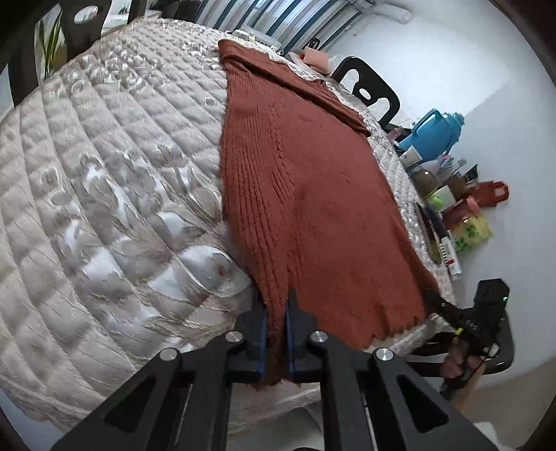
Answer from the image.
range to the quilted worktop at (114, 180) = 0.11 metres
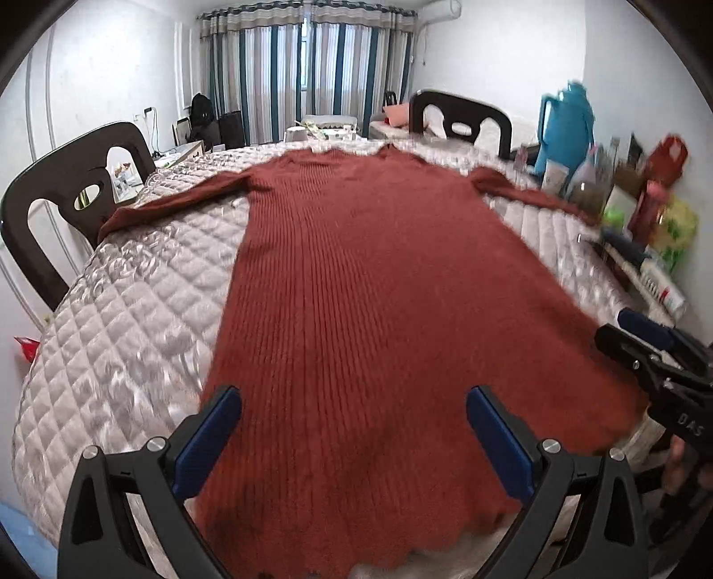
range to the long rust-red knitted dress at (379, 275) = 0.21 metres
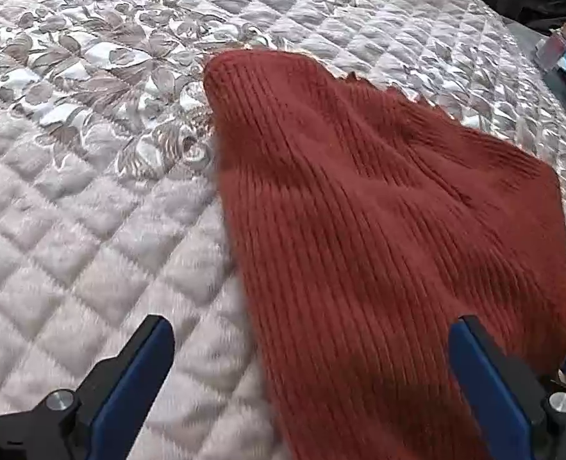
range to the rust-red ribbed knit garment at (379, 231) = 0.14 metres
